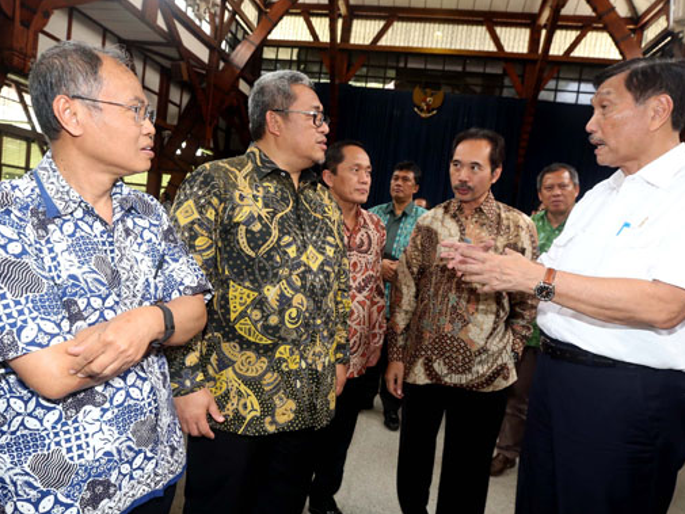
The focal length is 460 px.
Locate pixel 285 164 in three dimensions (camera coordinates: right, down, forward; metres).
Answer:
(-0.19, -0.30, 1.51)

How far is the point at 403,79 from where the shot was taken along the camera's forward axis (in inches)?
483

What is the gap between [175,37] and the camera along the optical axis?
8.07m

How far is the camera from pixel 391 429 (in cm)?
327

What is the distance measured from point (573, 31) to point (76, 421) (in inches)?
535

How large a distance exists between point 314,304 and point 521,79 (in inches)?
483

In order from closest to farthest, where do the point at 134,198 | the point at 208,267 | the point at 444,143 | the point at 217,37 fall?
the point at 134,198, the point at 208,267, the point at 217,37, the point at 444,143

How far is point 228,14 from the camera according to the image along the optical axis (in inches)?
423

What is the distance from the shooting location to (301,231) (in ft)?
4.69

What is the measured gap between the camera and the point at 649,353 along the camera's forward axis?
116 cm

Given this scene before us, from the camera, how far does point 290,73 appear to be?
154cm

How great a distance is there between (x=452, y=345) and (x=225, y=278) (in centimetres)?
94

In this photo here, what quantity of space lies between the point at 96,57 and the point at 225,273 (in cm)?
61

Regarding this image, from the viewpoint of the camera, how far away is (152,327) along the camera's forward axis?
0.89 m

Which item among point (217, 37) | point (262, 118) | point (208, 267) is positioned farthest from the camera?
point (217, 37)

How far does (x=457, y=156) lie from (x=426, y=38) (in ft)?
37.5

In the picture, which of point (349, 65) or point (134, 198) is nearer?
point (134, 198)

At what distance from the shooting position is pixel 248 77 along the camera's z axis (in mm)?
11987

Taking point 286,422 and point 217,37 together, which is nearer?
point 286,422

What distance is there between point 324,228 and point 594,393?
36.2 inches

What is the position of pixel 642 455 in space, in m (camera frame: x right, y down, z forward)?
(0.78, 0.51, 1.17)

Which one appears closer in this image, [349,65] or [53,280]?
[53,280]

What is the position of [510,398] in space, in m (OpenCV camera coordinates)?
(1.08, 0.90, 2.92)
